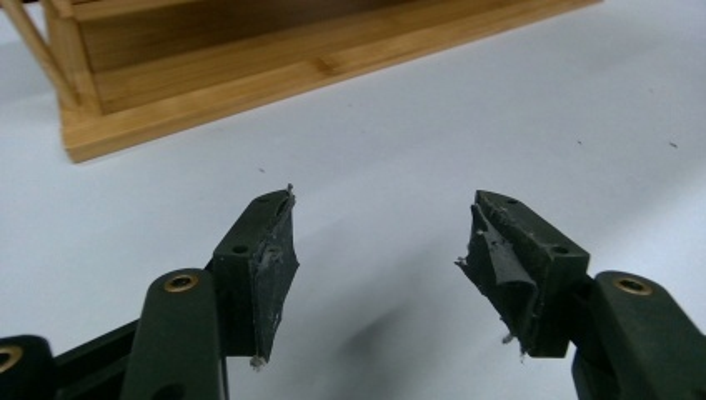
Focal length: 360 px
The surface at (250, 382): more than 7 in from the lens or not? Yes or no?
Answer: No
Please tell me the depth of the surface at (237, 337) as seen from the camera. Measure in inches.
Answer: Close to 2.9 in.
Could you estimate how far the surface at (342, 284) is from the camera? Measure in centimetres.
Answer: It's 14.6 cm away.
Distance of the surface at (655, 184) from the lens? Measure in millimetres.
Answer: Close to 189 mm.
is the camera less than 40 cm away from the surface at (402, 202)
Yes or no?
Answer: Yes
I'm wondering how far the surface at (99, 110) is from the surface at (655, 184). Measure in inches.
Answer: It comes to 12.1 in.
